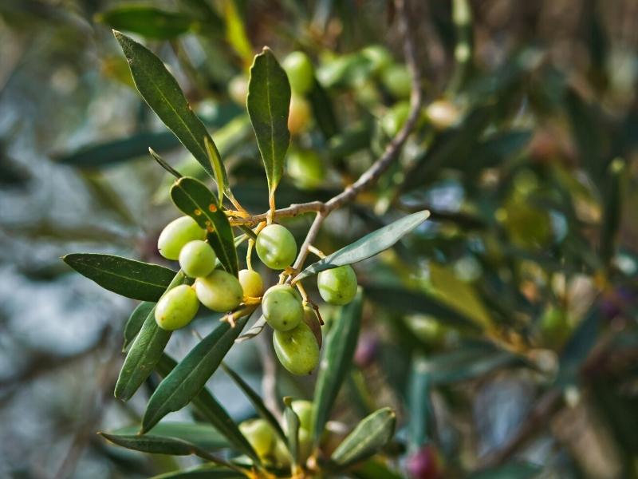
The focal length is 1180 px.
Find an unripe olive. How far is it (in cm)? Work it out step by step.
Position in the image: (297, 350)
Edges: (286, 331), (309, 373)
Size in pixels = √((309 - 286)² + (373 - 331)²) = 48 px
Actual size ≈ 1.8 cm
Distance from the camera = focal length · actual size / size in pixels = 1180 · 1.8 / 48 = 44.2 cm
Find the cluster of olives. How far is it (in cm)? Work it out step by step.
Position in the image: (250, 288)
Edges: (159, 253), (343, 304)
Size in pixels = √((343 - 159)² + (304 - 253)²) = 191 px
Actual size ≈ 7.2 cm
Distance from the camera = focal length · actual size / size in pixels = 1180 · 7.2 / 191 = 44.5 cm
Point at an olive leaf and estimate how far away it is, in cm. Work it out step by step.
Position in the image: (167, 100)
Edges: (116, 30), (225, 190)
Size in pixels = √((225 - 116)² + (190 - 30)²) = 194 px
Actual size ≈ 7.8 cm
Distance from the camera = focal length · actual size / size in pixels = 1180 · 7.8 / 194 = 47.4 cm
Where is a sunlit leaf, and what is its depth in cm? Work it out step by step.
Position in the image: (368, 244)
Edges: (294, 279), (428, 214)
Size in pixels = √((428 - 294)² + (279 - 214)²) = 149 px
Actual size ≈ 5.7 cm
Distance from the camera = focal length · actual size / size in pixels = 1180 · 5.7 / 149 = 45.1 cm
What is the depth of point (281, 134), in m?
0.490
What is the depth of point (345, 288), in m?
0.463
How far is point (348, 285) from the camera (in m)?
0.463
